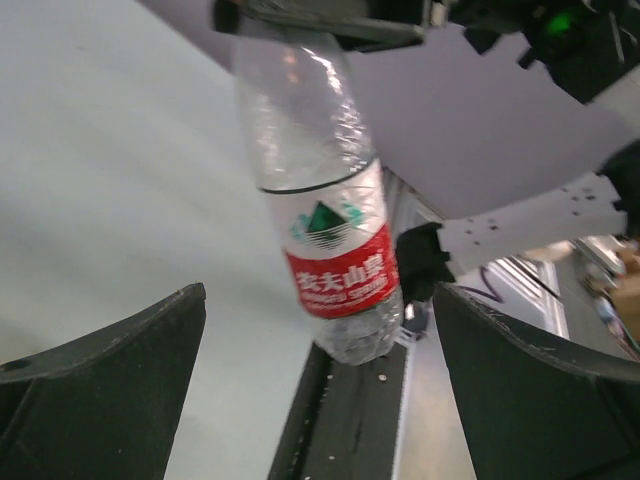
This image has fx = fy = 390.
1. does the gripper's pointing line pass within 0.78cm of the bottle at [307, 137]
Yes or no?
No.
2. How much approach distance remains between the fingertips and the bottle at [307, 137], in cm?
7.3cm.
